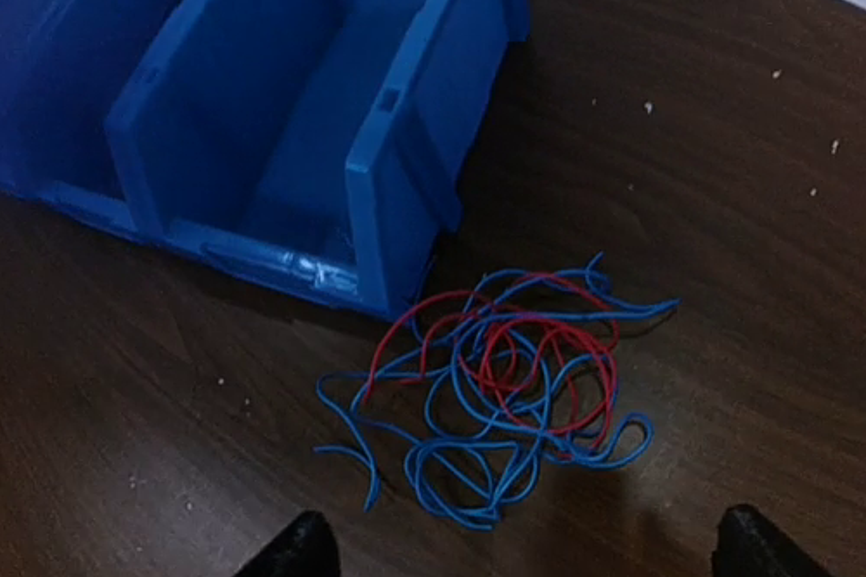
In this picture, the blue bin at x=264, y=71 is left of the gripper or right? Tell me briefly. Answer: The blue bin at x=264, y=71? left.
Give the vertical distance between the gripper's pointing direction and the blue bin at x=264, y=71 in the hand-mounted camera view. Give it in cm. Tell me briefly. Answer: Jog 4.5 cm up.
